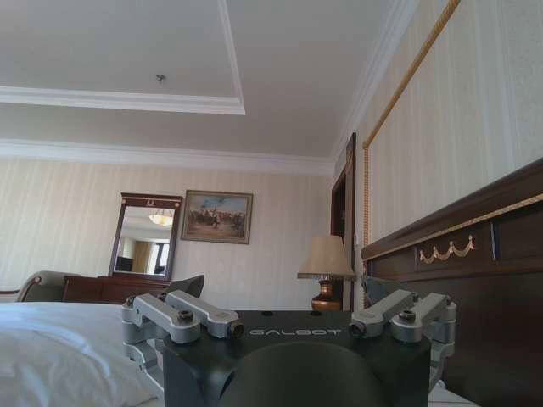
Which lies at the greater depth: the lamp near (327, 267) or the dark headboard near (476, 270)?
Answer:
The lamp
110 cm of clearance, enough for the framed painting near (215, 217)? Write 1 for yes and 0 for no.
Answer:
1
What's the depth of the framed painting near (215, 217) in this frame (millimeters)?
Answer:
3881 mm
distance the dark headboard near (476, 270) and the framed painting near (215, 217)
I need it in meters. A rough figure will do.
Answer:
3.22 m
